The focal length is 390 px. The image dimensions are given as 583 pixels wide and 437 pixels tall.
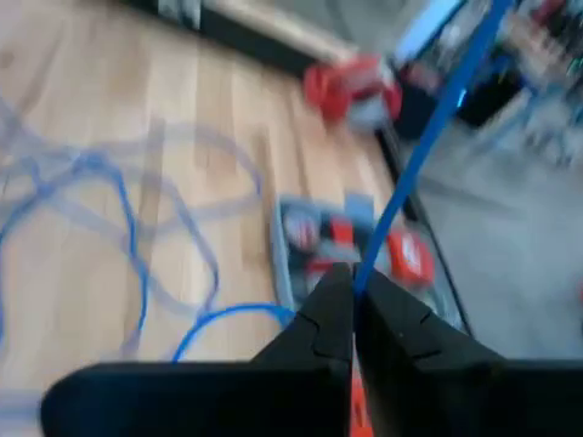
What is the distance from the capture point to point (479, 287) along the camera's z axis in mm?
1992

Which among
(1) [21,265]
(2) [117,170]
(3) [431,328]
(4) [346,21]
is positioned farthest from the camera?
(4) [346,21]

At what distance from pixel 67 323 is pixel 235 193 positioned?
18.3cm

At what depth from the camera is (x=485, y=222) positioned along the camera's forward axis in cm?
244.9

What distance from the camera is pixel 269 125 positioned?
0.478 m

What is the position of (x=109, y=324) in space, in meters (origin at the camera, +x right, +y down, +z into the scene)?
(-0.119, 0.070, 0.263)

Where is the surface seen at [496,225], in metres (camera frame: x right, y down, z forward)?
(1.361, 0.043, 2.501)

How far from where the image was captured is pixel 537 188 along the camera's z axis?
3.283 metres

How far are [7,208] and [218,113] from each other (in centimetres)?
23.1

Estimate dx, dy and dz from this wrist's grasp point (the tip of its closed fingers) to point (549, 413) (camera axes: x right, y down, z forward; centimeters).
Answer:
(0.6, -0.1, -7.6)

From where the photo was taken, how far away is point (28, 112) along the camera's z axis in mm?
326

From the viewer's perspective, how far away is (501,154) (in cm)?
335.7

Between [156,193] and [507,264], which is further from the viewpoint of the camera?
[507,264]

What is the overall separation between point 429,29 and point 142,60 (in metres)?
2.378

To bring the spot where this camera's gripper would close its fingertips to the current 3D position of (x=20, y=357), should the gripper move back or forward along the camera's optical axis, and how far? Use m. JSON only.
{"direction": "forward", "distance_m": 0.122}

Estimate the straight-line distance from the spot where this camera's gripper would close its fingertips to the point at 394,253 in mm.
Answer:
319

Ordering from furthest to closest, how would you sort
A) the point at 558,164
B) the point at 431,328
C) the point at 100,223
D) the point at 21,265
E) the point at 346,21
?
the point at 558,164 → the point at 346,21 → the point at 100,223 → the point at 21,265 → the point at 431,328

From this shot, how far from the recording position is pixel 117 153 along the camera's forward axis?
1.133 feet

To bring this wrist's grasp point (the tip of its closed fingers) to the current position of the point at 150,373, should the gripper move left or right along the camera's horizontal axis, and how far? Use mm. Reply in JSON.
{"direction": "left", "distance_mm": 28}

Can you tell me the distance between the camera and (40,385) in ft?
0.746

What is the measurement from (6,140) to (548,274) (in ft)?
9.527

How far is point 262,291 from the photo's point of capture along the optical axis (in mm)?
334

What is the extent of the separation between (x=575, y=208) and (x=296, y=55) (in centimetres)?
390.5

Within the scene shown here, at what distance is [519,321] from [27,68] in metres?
2.291

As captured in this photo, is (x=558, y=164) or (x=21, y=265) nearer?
(x=21, y=265)

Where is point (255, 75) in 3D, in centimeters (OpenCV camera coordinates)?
(-4.8, -19.3, 52.7)
